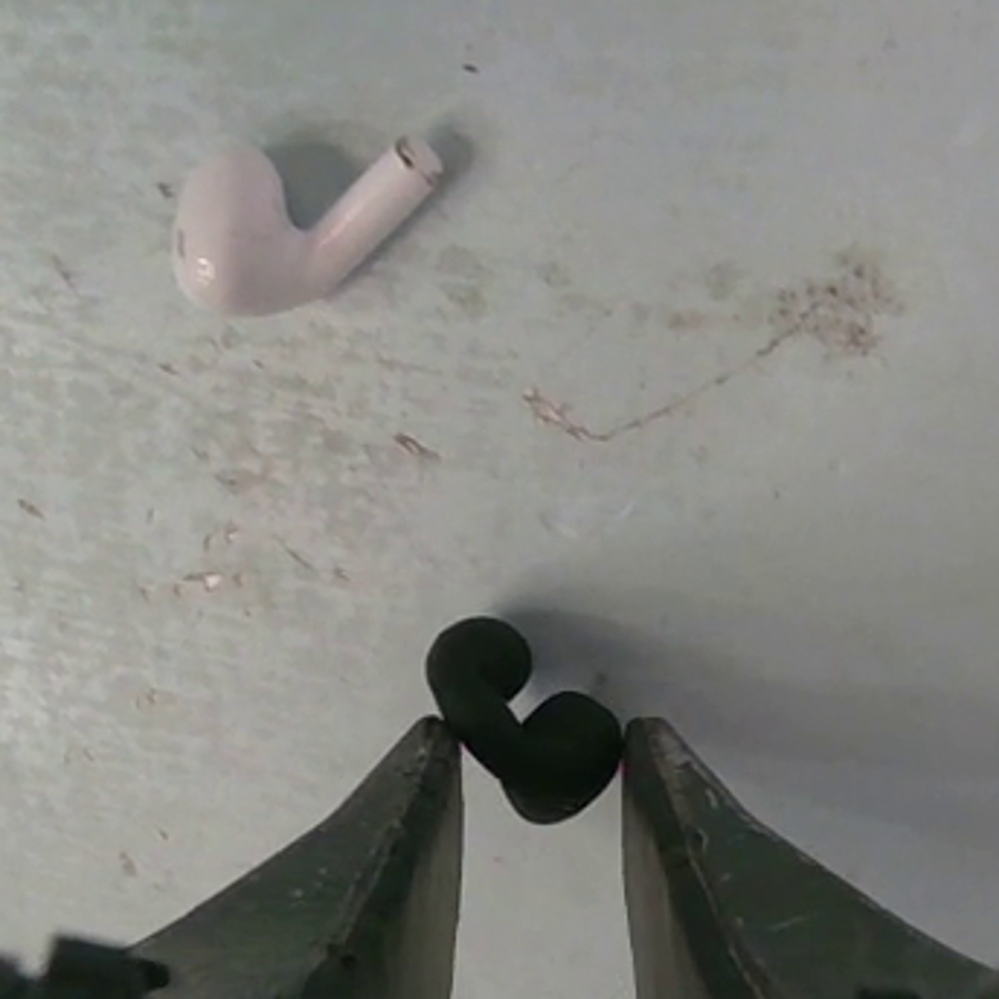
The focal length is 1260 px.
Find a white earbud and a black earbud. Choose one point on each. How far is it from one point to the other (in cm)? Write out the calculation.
White earbud: pixel (254, 265), depth: about 13.5 cm
Black earbud: pixel (553, 753), depth: about 14.7 cm
Gap across the image: about 6.3 cm
Depth gap = 14.7 - 13.5 = 1.2 cm
Distance = sqrt(gap across the image^2 + depth gap^2) = sqrt(6.3^2 + 1.2^2) = 6.4 cm
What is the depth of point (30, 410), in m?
0.17
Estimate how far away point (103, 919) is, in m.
0.21
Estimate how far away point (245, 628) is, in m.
0.17
